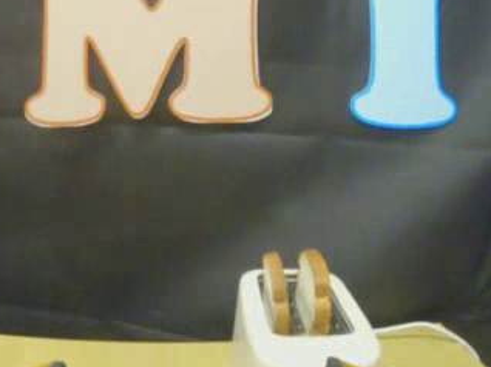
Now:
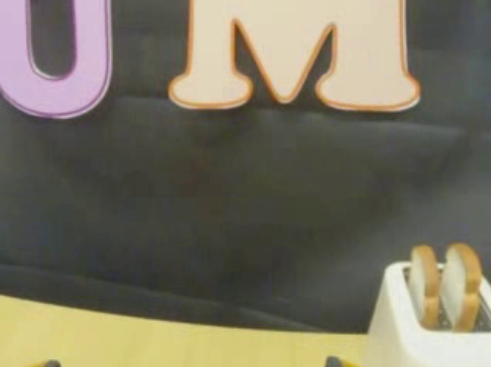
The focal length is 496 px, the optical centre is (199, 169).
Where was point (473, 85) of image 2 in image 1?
[326, 93]
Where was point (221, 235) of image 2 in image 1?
[83, 250]
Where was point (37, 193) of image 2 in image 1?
out of view
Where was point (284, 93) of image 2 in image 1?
[137, 108]
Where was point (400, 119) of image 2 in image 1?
[254, 130]
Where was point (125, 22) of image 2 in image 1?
out of view
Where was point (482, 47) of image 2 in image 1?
[335, 55]
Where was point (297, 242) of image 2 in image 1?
[157, 254]
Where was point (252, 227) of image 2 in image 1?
[112, 241]
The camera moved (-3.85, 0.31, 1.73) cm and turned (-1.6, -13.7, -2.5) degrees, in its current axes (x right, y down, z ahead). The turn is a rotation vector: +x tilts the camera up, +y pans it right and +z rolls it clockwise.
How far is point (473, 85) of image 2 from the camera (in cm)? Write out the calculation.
Same point in image 1: (326, 93)
Lens distortion: too large to triangulate
Depth by eye ~ 64.5 cm
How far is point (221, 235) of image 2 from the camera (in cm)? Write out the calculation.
Same point in image 1: (83, 250)
Lens distortion: too large to triangulate
Depth by eye ~ 78.3 cm
